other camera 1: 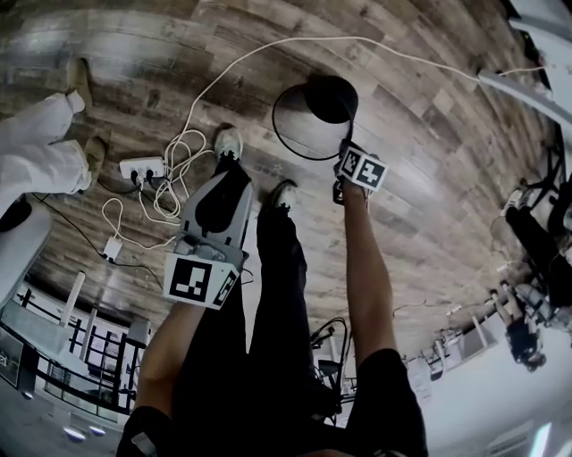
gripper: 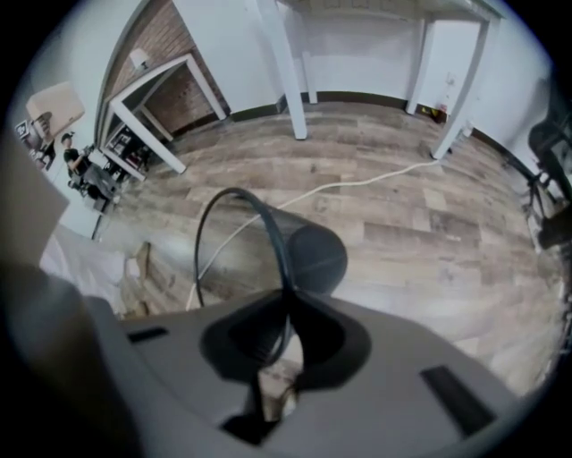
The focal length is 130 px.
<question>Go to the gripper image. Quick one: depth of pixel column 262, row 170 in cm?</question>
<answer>63.2 cm.</answer>
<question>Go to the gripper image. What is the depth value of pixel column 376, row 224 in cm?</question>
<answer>41.6 cm.</answer>
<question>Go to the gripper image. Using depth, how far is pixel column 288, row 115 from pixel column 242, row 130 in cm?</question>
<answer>36.0 cm.</answer>
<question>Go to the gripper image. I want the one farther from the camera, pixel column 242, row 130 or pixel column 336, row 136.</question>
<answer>Pixel column 242, row 130.</answer>
